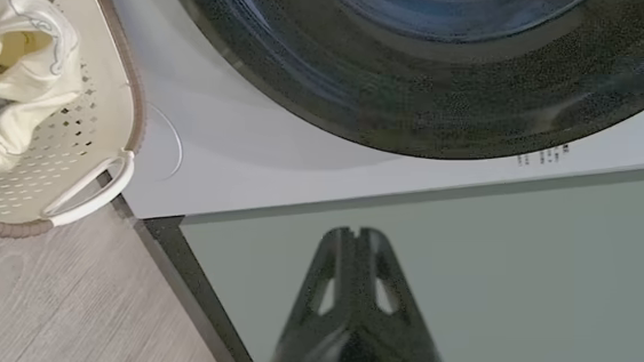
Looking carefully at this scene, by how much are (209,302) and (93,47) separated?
414 mm

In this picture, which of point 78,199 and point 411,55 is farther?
point 78,199

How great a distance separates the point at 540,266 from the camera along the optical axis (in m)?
0.584

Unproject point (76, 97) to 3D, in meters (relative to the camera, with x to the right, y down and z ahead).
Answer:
(-0.233, -0.079, 0.538)

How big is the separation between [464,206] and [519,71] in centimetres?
16.9

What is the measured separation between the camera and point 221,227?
67.3cm

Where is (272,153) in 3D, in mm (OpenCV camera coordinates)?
(-51, -28, 587)

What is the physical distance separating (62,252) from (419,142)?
412mm

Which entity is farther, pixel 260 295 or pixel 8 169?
pixel 260 295

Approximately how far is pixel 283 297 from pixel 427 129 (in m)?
0.342

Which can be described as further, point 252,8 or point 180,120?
point 180,120

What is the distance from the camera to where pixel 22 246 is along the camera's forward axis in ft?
1.914

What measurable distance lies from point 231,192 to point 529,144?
332mm

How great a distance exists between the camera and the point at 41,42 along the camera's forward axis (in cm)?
44.0

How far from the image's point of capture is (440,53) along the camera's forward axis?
0.456 meters

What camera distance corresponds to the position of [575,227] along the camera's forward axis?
1.778 feet

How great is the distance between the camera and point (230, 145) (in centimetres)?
59.4

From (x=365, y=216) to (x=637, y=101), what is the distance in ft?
0.959

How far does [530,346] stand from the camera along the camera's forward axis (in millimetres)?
664

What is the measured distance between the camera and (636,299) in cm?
57.8

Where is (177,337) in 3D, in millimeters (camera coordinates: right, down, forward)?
(-202, 221, 802)
